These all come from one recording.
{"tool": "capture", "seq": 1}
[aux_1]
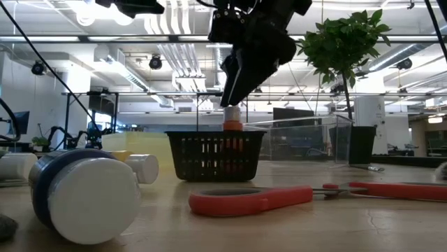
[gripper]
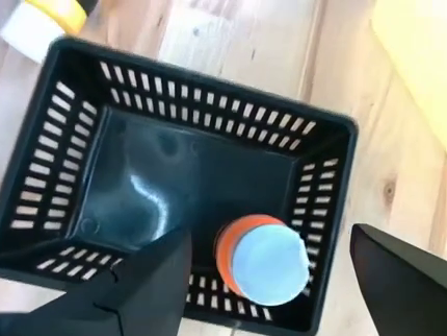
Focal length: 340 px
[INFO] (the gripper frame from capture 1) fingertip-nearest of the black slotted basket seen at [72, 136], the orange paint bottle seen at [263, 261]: the orange paint bottle
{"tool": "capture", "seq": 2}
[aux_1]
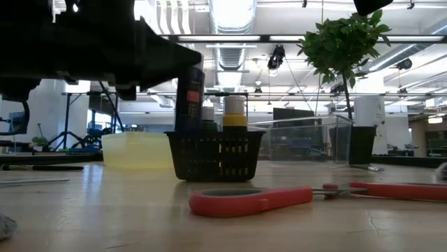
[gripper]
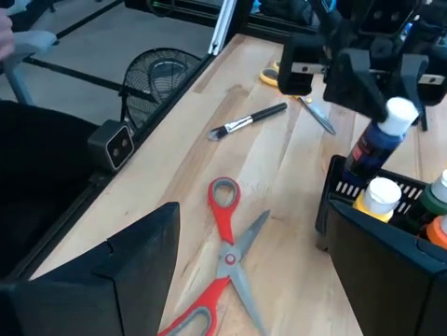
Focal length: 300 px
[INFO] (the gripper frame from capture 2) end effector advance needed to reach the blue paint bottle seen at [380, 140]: 0.168m
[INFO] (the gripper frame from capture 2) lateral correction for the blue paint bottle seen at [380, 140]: right
